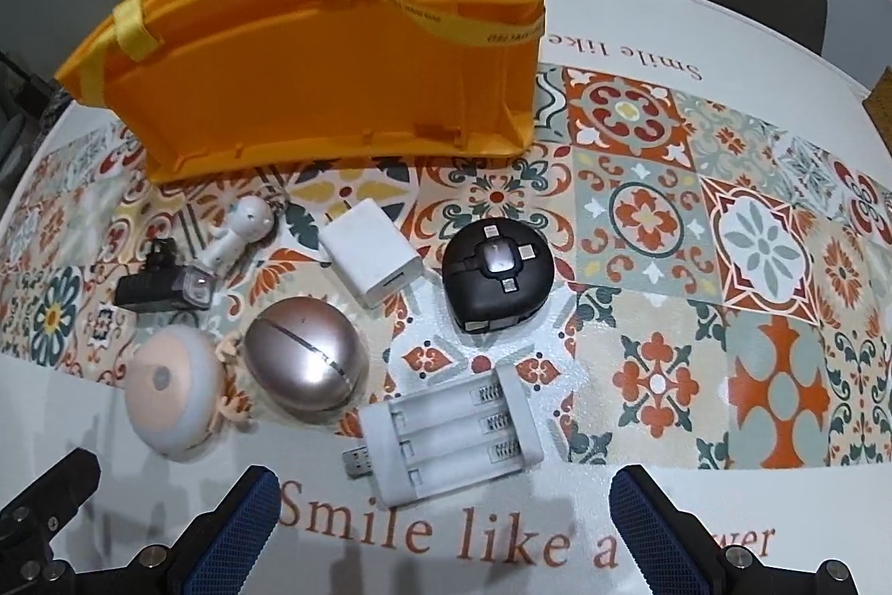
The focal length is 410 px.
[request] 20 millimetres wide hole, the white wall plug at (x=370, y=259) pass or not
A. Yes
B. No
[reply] B
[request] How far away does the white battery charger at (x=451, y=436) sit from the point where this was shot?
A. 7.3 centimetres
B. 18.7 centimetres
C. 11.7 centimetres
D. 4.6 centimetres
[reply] B
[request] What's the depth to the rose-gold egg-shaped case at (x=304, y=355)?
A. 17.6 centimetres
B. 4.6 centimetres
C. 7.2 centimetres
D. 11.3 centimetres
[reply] A
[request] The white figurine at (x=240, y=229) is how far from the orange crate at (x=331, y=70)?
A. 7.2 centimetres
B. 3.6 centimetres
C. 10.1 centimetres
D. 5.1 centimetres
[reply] C
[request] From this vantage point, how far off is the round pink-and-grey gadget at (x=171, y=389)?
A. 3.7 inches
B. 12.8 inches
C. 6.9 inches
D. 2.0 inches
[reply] C
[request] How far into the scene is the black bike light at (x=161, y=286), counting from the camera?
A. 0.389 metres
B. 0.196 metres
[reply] B
